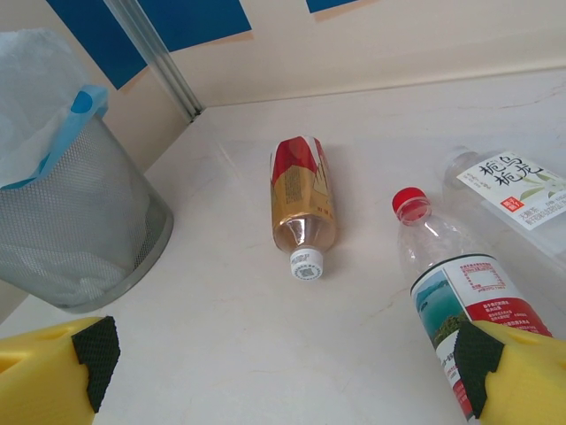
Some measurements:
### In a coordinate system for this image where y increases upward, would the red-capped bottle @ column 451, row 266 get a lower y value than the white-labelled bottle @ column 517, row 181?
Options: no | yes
yes

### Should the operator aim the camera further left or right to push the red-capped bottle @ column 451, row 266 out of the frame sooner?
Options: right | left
left

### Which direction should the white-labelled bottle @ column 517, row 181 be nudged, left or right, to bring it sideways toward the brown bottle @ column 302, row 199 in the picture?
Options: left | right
left

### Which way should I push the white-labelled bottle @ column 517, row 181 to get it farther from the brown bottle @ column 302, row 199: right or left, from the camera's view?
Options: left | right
right

